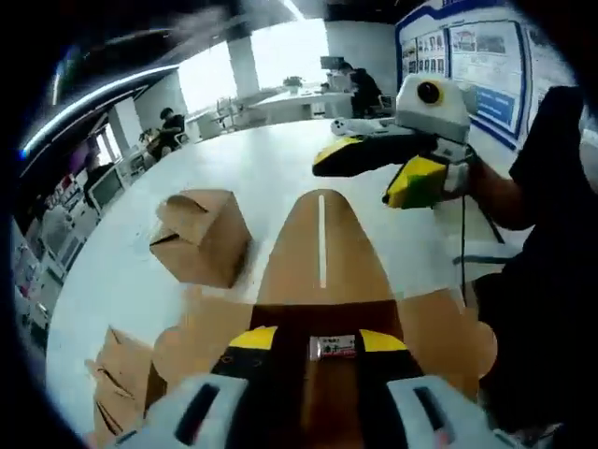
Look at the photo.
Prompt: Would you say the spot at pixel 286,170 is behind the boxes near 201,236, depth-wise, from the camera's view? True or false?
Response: True.

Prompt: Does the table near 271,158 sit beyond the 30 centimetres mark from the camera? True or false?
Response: True.

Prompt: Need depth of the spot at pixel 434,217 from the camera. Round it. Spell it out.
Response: Twenty-eight centimetres.

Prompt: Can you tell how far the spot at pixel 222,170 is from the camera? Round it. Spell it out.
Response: Forty-nine centimetres.

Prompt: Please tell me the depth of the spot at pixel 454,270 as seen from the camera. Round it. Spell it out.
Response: Twenty-one centimetres.

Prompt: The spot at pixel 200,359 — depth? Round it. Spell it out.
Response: Nine centimetres.

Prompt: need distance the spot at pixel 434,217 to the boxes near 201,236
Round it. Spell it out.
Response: Thirty-three centimetres.

